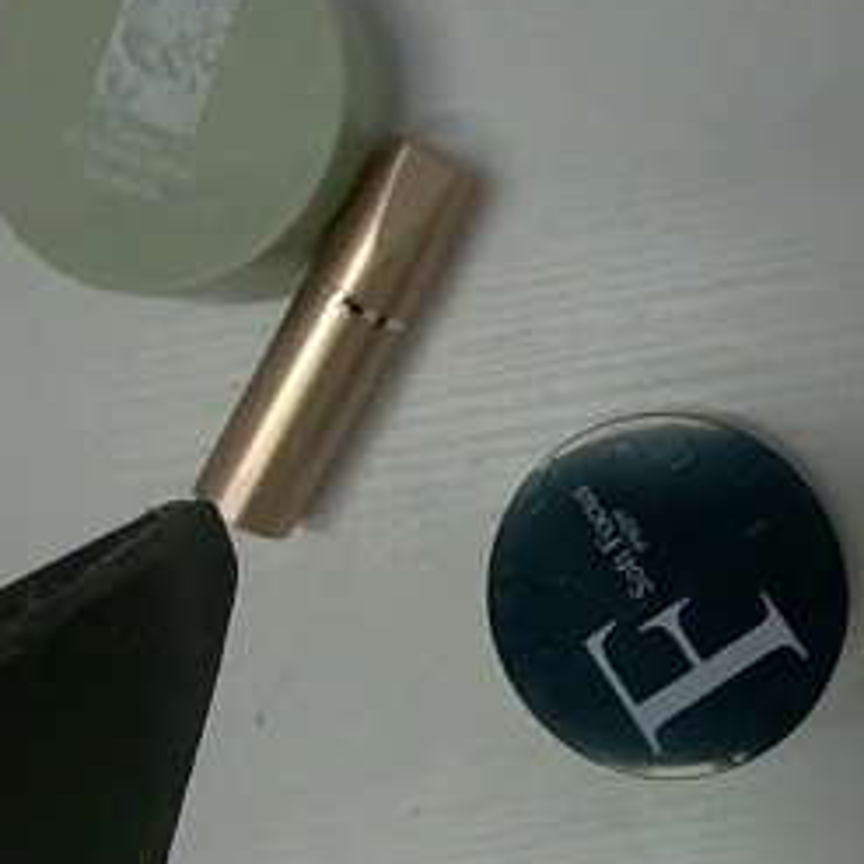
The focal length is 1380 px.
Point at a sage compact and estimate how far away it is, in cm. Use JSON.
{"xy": [173, 82], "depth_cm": 25.1}
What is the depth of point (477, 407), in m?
0.27
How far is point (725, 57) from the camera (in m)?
0.26
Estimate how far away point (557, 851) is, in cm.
26.3
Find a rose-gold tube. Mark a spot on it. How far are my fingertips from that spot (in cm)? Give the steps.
Where the fingertips would meet: at (632, 534), depth ≈ 14.9 cm
Rose-gold tube: at (337, 341), depth ≈ 25.5 cm
Forward = object depth - fingertip depth = 25.5 - 14.9 = 10.6 cm
Right of the fingertips ≈ -5.4 cm
Down from the fingertips ≈ -2.1 cm
Straight-line distance = √(forward² + right² + down²) = √(10.6² + (-5.4)² + (-2.1)²) = 12.1 cm
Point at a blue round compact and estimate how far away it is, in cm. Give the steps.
Position in the image: (669, 592)
Edges: (668, 414), (668, 778)
Span in pixels = 778 - 414 = 364 px
Actual span ≈ 6.2 cm
Depth = focal length · actual span / span in pixels = 1380 · 6.2 / 364 = 23.5 cm
